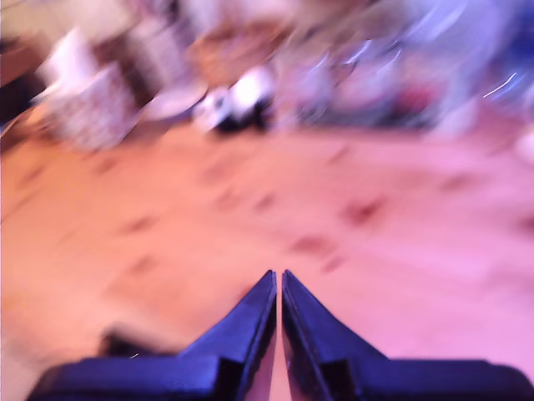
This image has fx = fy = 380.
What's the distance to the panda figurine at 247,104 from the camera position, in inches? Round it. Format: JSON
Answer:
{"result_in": 27}
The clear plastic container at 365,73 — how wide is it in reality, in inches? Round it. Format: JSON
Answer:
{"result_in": 4}
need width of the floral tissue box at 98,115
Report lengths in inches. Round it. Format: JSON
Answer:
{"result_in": 6}
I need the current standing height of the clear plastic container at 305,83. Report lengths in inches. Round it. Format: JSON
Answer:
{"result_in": 5}
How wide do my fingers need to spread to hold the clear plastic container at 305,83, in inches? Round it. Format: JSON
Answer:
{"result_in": 4}
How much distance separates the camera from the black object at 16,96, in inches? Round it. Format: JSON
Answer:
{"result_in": 36}
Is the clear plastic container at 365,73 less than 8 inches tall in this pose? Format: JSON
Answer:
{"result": true}
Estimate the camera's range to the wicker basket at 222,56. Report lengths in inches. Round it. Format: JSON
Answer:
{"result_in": 28}
